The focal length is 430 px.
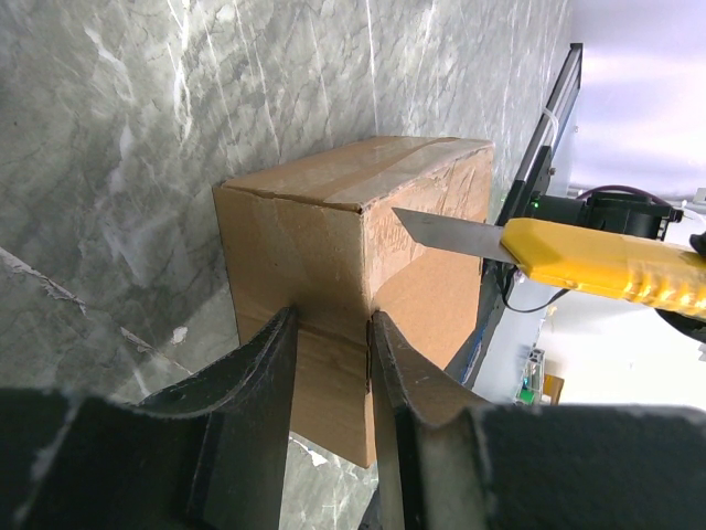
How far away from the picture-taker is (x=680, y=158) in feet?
2.27

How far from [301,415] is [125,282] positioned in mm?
82

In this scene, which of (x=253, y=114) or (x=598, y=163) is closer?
(x=253, y=114)

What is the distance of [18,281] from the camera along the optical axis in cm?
10.5

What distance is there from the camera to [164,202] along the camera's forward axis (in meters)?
0.13

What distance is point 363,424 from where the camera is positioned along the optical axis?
0.488 ft

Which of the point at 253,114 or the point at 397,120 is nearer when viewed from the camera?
the point at 253,114

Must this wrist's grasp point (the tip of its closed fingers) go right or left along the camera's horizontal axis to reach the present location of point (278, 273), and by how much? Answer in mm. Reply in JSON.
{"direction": "left", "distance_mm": 18}

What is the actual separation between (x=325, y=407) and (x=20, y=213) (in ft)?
0.36

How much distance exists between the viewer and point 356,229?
0.12m

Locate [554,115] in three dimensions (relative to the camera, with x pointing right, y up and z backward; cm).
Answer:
(26.7, 20.0, -56.3)

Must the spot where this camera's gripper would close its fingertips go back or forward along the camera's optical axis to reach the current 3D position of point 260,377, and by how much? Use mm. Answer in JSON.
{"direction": "back", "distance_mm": 62}

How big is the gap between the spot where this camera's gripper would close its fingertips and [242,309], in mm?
39

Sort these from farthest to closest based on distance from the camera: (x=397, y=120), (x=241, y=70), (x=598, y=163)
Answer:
(x=598, y=163) > (x=397, y=120) > (x=241, y=70)

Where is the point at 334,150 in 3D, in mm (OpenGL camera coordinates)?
(-7, 52, -191)

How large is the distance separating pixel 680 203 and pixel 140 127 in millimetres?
898

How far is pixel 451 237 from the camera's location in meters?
0.12

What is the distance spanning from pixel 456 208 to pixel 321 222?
7.2 centimetres

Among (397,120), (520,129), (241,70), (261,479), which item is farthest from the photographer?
(520,129)

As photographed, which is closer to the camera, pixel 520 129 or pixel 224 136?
pixel 224 136

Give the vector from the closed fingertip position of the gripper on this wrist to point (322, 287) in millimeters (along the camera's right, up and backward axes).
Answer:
(-3, 11, 14)

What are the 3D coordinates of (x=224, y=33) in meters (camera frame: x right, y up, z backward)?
(-0.041, 0.075, -0.137)

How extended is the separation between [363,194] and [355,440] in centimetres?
8.8

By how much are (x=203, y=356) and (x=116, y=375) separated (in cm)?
3.3

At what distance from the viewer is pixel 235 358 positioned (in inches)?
3.87

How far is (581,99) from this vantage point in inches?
27.17

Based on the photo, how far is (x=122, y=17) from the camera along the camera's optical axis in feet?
0.37
